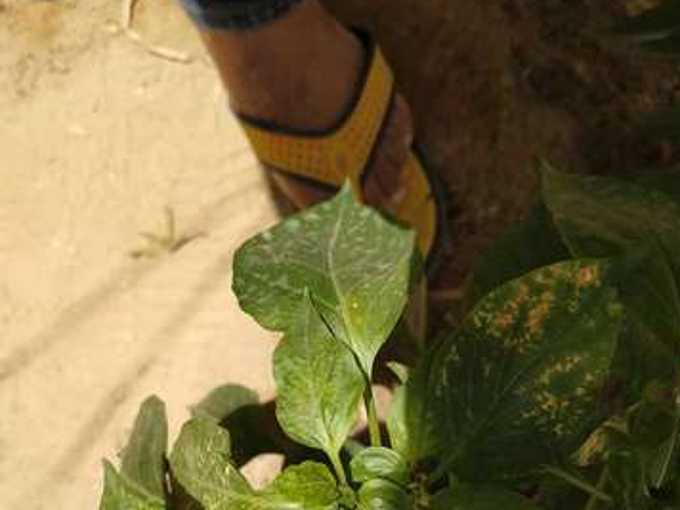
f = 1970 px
Looking at this photo, what's the depth of the flip-flop at pixel (358, 155), in cm? Answer: 116.2
What's the camera's distance to the leaf with yellow spots at pixel (526, 371), in cm? Answer: 67.3
Is it more than 200 cm from the camera to pixel (176, 308)? (yes/no) Answer: no
Is the camera more than 100 cm away from pixel (640, 228)? (yes/no) Answer: no
